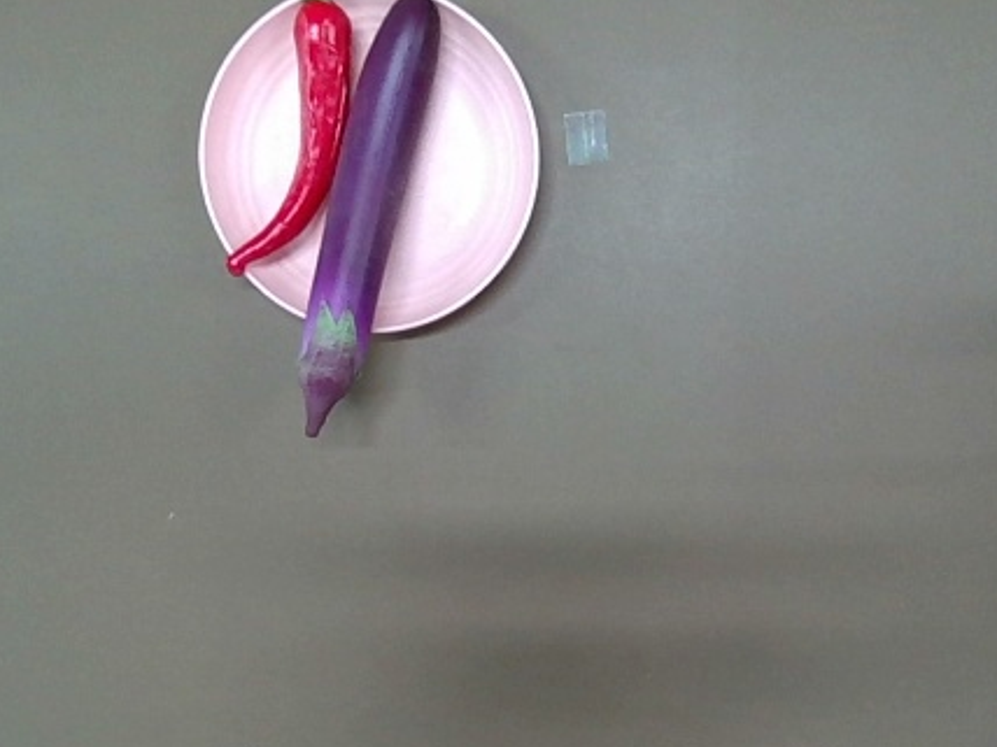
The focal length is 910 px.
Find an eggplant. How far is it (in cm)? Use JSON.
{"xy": [387, 105], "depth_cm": 49.7}
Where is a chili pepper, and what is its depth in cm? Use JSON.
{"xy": [322, 29], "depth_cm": 50.1}
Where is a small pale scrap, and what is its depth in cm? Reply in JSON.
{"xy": [585, 124], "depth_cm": 53.5}
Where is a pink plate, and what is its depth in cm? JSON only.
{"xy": [471, 194], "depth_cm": 53.5}
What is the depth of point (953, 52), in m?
0.519
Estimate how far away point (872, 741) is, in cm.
56.8
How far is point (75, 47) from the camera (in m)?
0.545
